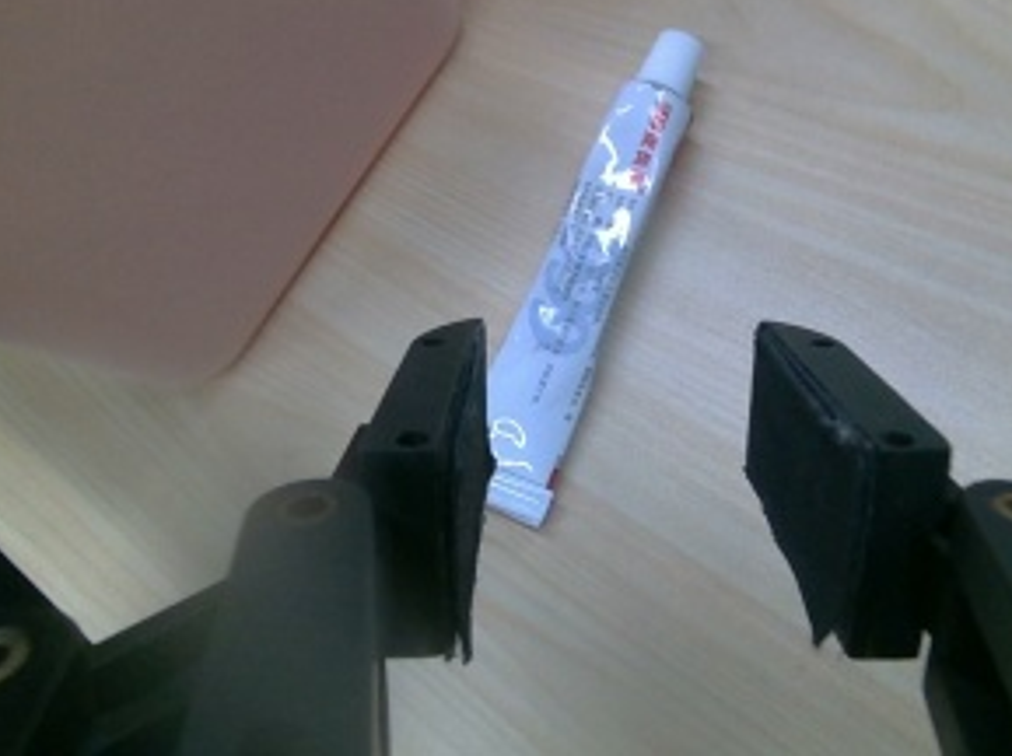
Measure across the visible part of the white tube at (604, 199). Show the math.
Real size ≈ 13.0 cm
Edge pixels: (494, 510), (666, 28)
Apparent size = √((666 − 494)² + (510 − 28)²) = 512 px
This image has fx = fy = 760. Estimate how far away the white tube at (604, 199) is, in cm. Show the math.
Distance from the camera = focal length × real size ÷ apparent size = 760 × 13.0 ÷ 512 = 19.3 cm
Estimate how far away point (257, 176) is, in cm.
18.9
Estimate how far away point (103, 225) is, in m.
0.16
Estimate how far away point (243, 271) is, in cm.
20.0
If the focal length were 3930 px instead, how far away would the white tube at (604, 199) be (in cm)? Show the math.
Distance from the camera = focal length × real size ÷ apparent size = 3930 × 13.0 ÷ 512 = 99.8 cm
